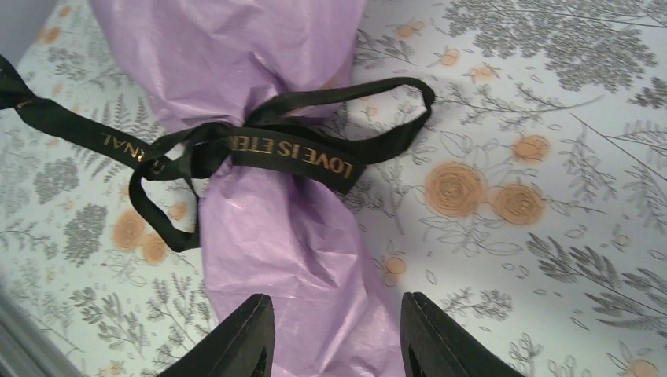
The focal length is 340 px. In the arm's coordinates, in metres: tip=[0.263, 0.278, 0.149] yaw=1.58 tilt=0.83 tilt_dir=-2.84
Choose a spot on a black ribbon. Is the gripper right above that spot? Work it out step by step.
Black ribbon: at (274, 144)
Going straight down, the gripper lands at: (410, 312)
Gap right in the image: about -0.064 m
Gap up in the image: about 0.096 m
Image right, in the arm's axes = (cos(yaw), sin(yaw)) = (cos(1.58), sin(1.58)) = (-0.009, 1.000)
Image up, in the arm's axes = (-sin(yaw), cos(yaw)) = (-1.000, -0.009)
Move = gap right * image right + gap up * image up = -0.064 * (-0.009, 1.000) + 0.096 * (-1.000, -0.009) = (-0.095, -0.065) m
New position = tip + move = (0.263, 0.278) + (-0.095, -0.065) = (0.168, 0.213) m
Distance to move = sqrt((-0.095)^2 + (-0.065)^2) = 0.115 m
Lined up (within 0.02 m)? 0.115 >= 0.02, so no
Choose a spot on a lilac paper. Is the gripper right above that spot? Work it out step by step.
Lilac paper: at (214, 54)
Going straight down, the gripper lands at: (410, 312)
Gap right in the image: about -0.112 m
Gap up in the image: about 0.171 m
Image right, in the arm's axes = (cos(yaw), sin(yaw)) = (cos(1.58), sin(1.58)) = (-0.009, 1.000)
Image up, in the arm's axes = (-sin(yaw), cos(yaw)) = (-1.000, -0.009)
Move = gap right * image right + gap up * image up = -0.112 * (-0.009, 1.000) + 0.171 * (-1.000, -0.009) = (-0.170, -0.114) m
New position = tip + move = (0.263, 0.278) + (-0.170, -0.114) = (0.093, 0.164) m
Distance to move = sqrt((-0.170)^2 + (-0.114)^2) = 0.205 m
Lined up (within 0.02 m)? 0.205 >= 0.02, so no
